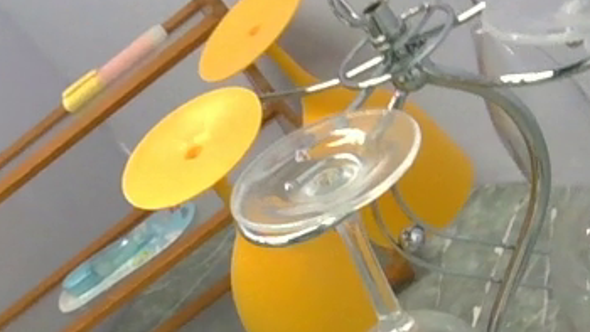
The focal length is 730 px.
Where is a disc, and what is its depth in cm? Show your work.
Location: (194, 144)
Endpoints: (126, 198), (258, 99)
Size in pixels = √((258 − 126)² + (198 − 99)²) = 165 px
Physical size ≈ 7.4 cm
Distance = focal length × physical size ÷ size in pixels = 730 × 7.4 ÷ 165 = 32.7 cm
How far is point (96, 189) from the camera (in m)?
0.977
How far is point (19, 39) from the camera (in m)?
0.908
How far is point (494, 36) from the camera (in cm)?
24.4
